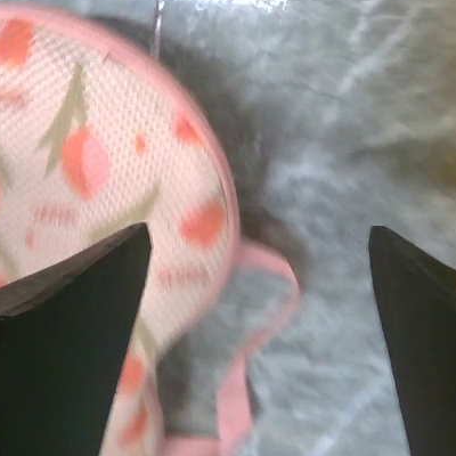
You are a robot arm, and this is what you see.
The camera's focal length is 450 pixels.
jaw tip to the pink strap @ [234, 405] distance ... 17.3 centimetres
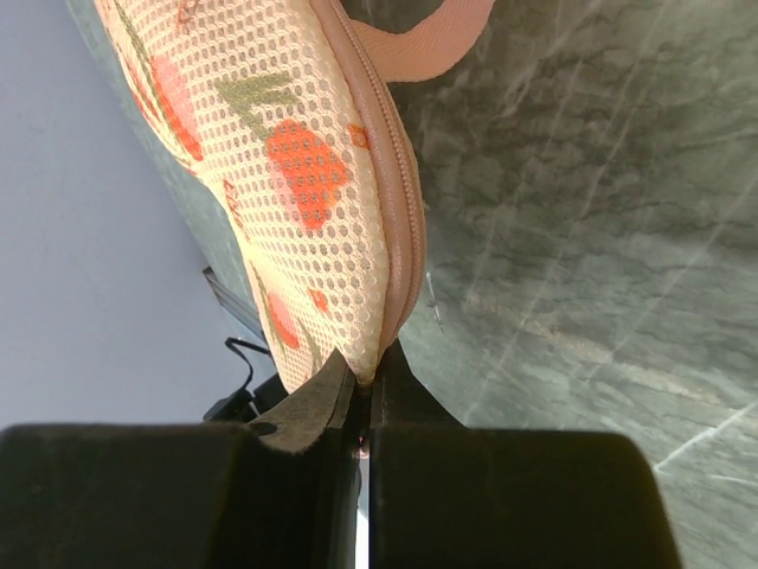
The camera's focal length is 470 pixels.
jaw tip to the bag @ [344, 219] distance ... 5.9 centimetres
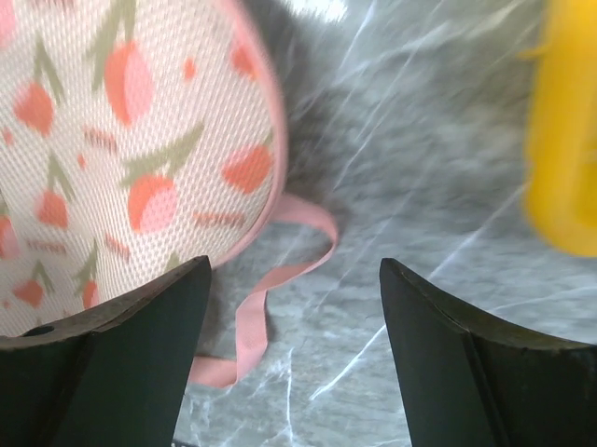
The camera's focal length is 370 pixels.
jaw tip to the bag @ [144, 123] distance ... 8.3 centimetres
